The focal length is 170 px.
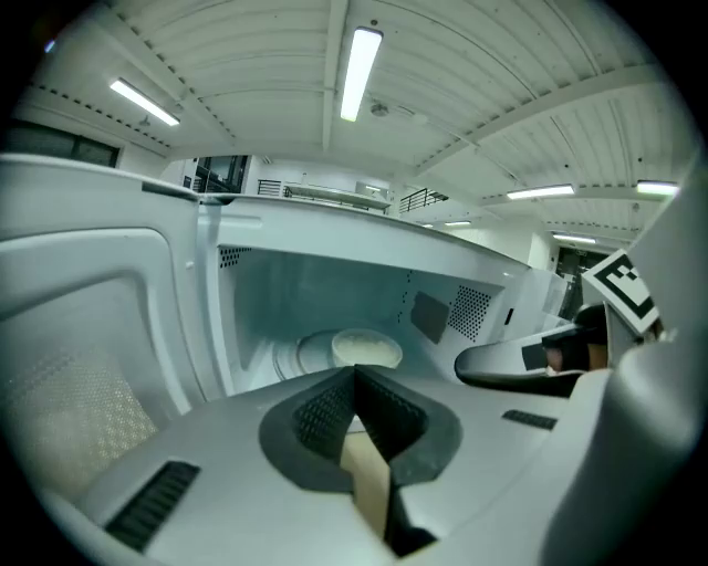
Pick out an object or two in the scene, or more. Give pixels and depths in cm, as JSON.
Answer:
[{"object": "bowl", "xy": [366, 347], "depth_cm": 23.4}]

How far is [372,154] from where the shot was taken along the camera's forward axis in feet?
9.312

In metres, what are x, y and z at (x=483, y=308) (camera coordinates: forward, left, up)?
(0.180, -0.167, -0.032)

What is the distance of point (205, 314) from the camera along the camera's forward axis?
10.2 centimetres

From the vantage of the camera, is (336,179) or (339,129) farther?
(336,179)

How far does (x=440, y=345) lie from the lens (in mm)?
248

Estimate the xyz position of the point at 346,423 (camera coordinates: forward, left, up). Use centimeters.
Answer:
(8.3, 0.4, -8.5)

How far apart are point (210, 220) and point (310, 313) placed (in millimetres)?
325

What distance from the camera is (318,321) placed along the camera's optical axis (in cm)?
37.8

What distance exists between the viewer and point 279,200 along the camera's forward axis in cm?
9.7

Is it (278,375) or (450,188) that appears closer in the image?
(278,375)

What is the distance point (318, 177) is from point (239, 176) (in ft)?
8.711

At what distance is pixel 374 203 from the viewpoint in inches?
114.85

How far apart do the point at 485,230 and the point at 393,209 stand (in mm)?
3415

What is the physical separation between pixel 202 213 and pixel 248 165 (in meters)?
6.575

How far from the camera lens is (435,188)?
323.6cm

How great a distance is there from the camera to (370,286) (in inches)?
16.23

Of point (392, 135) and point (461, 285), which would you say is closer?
point (461, 285)
